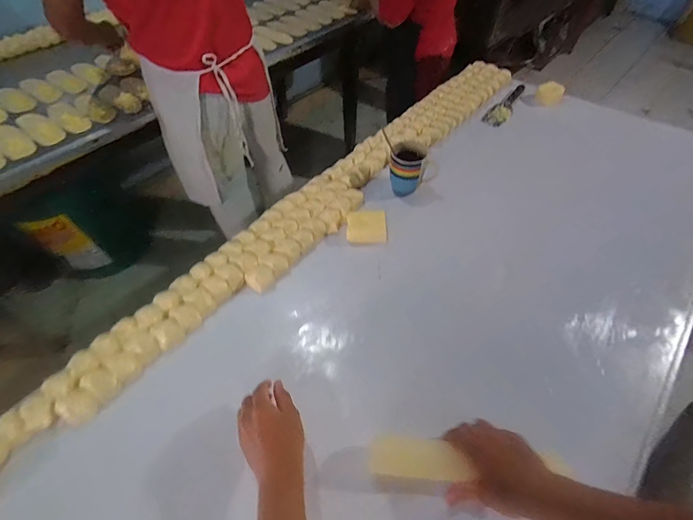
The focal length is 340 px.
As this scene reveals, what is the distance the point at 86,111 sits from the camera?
3.475ft

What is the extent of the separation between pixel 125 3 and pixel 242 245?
694 millimetres

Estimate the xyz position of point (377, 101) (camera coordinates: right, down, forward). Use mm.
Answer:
(187, -958, 2047)

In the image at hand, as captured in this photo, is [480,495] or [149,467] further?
[149,467]

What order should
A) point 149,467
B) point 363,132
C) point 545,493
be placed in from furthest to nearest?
1. point 363,132
2. point 149,467
3. point 545,493

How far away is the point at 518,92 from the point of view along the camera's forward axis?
1.077m

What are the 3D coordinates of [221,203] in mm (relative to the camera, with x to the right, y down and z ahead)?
(-478, -216, 1298)

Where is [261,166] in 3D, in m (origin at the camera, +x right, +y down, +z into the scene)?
(-0.346, -0.382, 1.381)

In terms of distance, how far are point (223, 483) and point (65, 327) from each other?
1433 mm

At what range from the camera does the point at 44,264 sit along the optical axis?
4.872 feet

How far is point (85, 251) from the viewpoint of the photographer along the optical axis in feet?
5.036

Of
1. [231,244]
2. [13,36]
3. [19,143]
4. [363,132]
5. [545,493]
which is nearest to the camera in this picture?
[545,493]

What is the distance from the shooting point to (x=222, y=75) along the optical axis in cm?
94.3

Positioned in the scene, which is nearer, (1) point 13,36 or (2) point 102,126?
(2) point 102,126

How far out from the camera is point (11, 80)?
3.848ft

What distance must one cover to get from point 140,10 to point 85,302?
1.289 metres

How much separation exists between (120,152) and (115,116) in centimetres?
71.5

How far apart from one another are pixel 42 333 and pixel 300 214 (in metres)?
1.471

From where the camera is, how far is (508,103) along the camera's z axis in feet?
3.443

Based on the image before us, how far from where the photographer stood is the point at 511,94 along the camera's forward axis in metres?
1.063

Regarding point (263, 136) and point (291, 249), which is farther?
point (263, 136)

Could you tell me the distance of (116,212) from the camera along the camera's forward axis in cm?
166.4

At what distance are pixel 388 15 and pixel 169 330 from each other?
1.446 metres
